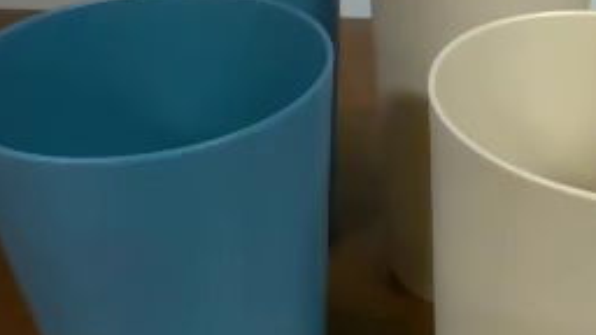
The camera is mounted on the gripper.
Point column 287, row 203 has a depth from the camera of 17.7 centimetres.
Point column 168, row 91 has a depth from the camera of 23.9 centimetres.
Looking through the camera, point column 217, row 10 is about 22.4 centimetres away.
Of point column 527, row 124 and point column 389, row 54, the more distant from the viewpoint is point column 389, row 54.
